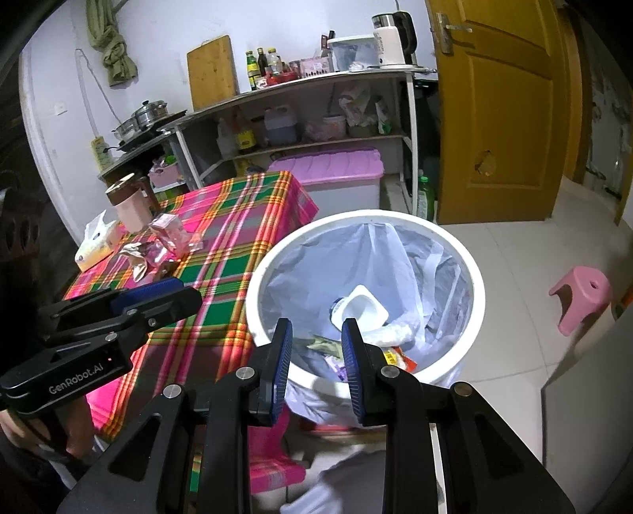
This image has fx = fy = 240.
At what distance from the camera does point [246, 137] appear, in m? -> 1.142 m from the camera.
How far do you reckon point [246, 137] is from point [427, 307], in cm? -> About 123.6 cm apart.
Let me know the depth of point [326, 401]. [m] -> Its depth is about 0.168 m.
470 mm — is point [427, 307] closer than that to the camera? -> Yes.
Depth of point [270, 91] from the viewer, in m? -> Maybe 0.755 m.
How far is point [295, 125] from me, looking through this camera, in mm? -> 1099 mm.
